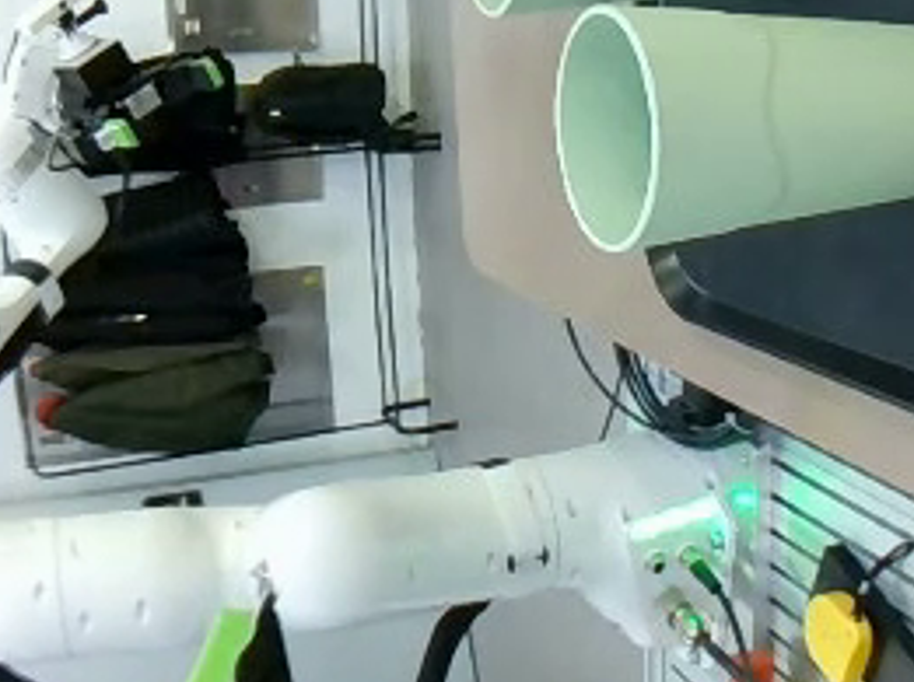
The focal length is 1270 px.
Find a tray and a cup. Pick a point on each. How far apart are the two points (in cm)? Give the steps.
Tray: pixel (905, 299), depth ≈ 55.4 cm
Cup: pixel (705, 124), depth ≈ 41.0 cm
Difference in the image plane ≈ 11.7 cm
Depth difference = 55.4 - 41.0 = 14.4 cm
Distance = √(difference in the image plane² + depth difference²) = √(11.7² + 14.4²) = 18.6 cm
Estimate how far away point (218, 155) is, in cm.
374.2
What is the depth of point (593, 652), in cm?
339.2
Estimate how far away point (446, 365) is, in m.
4.12
